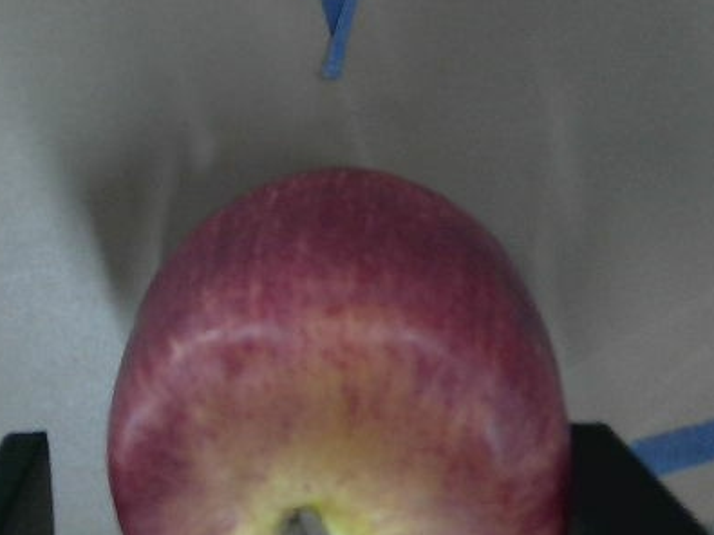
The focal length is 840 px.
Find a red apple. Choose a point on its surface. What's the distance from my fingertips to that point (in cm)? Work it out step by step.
Where the fingertips would meet: pixel (300, 447), depth ≈ 16.0 cm
Red apple: pixel (337, 405), depth ≈ 10.8 cm
Forward = object depth - fingertip depth = 10.8 - 16.0 = -5.2 cm
Right of the fingertips ≈ 0.1 cm
Down from the fingertips ≈ -2.4 cm
Total distance = √(forward² + right² + down²) = √((-5.2)² + 0.1² + (-2.4)²) = 5.7 cm
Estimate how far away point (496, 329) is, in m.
0.11
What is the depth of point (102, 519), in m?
0.19
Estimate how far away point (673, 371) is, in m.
0.17
